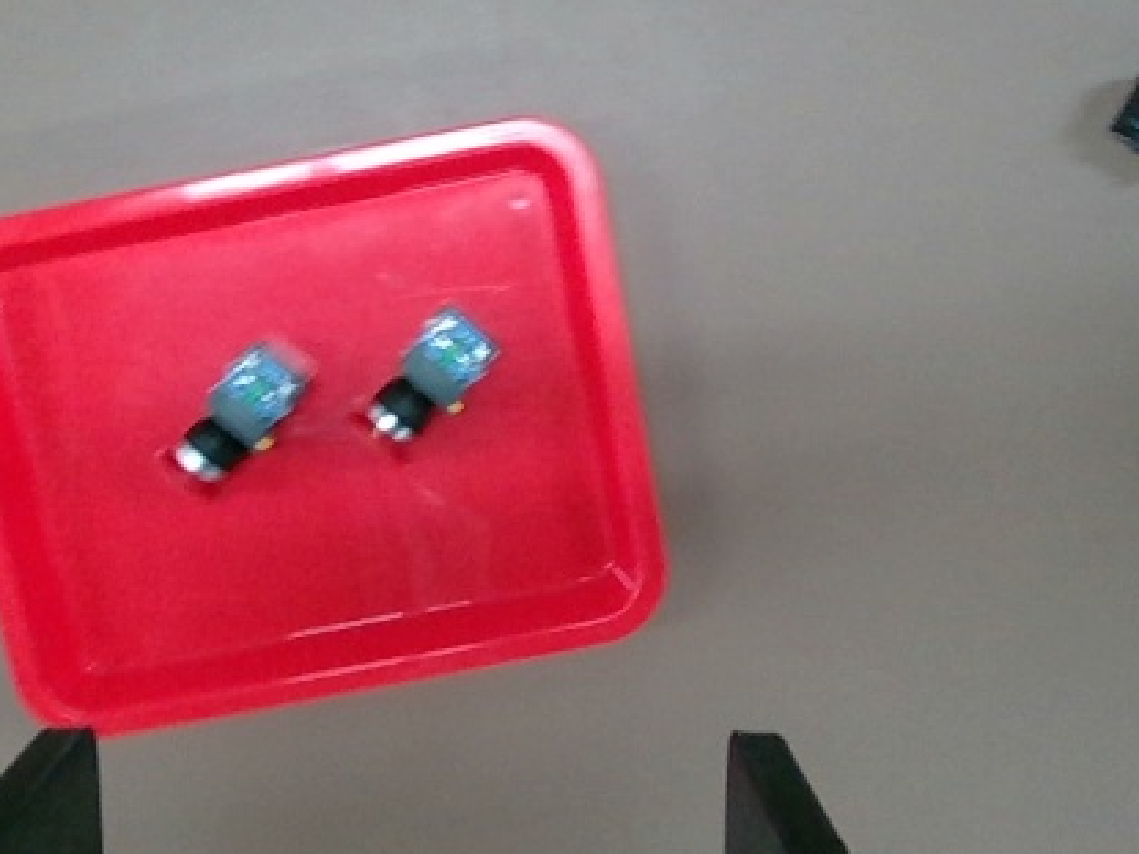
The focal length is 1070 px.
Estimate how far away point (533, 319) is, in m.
0.54
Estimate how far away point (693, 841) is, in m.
0.58
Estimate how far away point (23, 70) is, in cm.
52.0
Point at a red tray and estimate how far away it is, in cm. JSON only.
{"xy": [349, 561], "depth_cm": 55.5}
